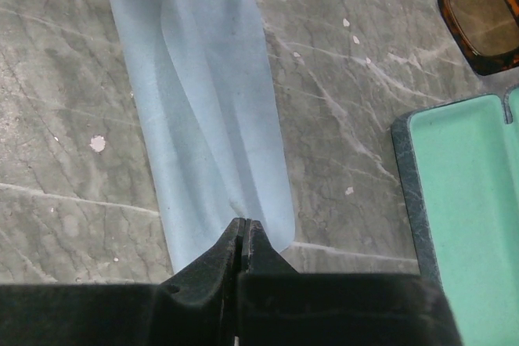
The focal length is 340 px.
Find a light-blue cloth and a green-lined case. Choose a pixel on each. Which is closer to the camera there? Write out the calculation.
Light-blue cloth: pixel (192, 42), depth ≈ 16.7 cm
Green-lined case: pixel (490, 156), depth ≈ 20.1 cm
Depths: 16.7 < 20.1
Closer: light-blue cloth
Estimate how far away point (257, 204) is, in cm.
17.5
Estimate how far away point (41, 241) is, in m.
0.15
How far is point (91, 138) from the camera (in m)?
0.16
